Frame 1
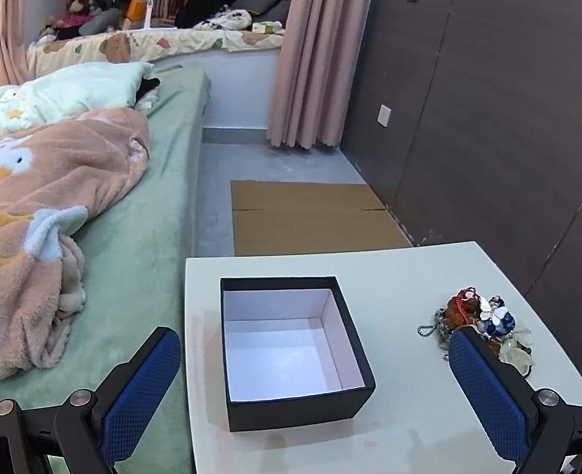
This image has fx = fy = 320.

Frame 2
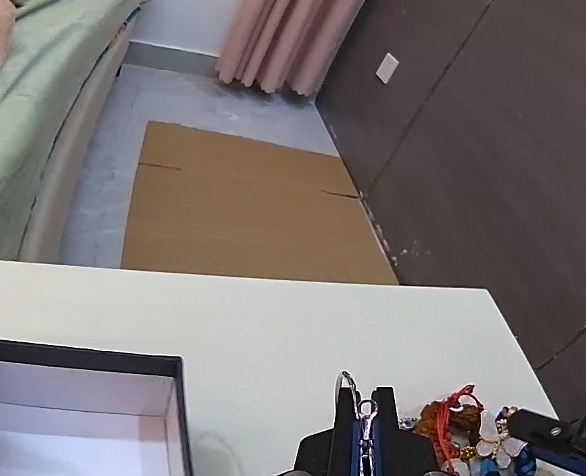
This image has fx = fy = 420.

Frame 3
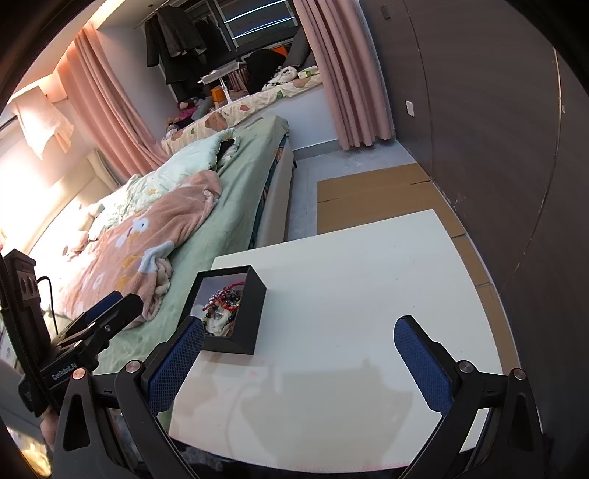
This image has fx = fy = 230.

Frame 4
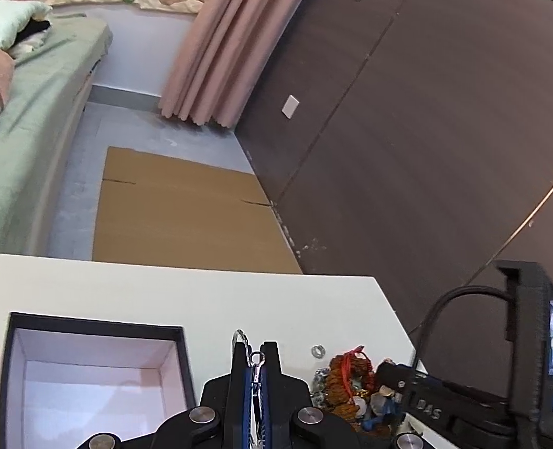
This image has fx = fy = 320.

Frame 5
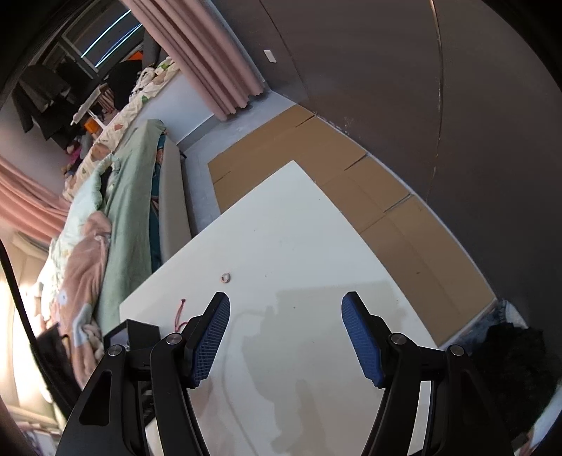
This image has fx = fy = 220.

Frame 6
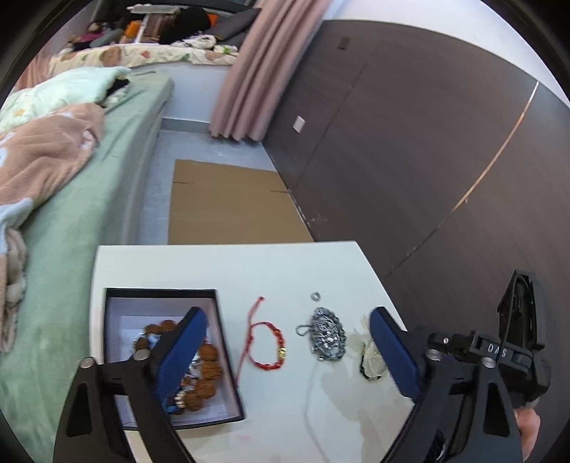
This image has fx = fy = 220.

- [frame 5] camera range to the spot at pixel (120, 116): 1046mm
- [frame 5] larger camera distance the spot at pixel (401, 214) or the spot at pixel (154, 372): The spot at pixel (401, 214)
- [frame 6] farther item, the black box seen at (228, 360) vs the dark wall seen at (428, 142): The dark wall
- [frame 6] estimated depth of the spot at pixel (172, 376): 63mm
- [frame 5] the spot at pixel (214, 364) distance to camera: 216mm
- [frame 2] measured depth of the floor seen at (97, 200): 926mm
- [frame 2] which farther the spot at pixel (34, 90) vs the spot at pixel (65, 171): The spot at pixel (65, 171)
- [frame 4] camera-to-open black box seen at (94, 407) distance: 157mm
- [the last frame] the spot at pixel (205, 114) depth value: 1340mm
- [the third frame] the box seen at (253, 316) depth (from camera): 311mm
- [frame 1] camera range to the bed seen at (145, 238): 386mm
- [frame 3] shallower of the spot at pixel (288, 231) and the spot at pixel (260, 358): The spot at pixel (260, 358)
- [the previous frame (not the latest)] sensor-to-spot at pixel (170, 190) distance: 913mm
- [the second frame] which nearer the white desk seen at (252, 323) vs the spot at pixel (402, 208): The white desk seen at (252, 323)
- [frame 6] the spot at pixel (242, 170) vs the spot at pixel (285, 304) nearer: The spot at pixel (285, 304)
